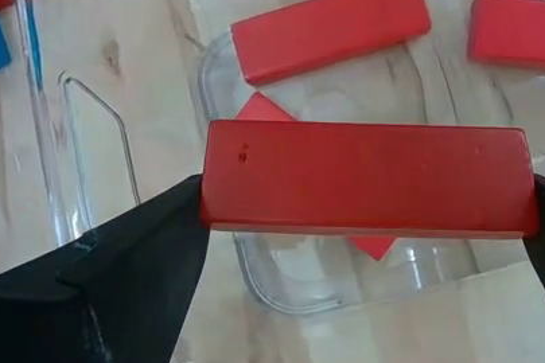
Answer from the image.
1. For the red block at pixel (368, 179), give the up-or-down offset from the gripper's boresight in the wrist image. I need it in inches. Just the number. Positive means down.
-0.4
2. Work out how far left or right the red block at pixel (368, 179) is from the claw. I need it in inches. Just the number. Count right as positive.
-0.1
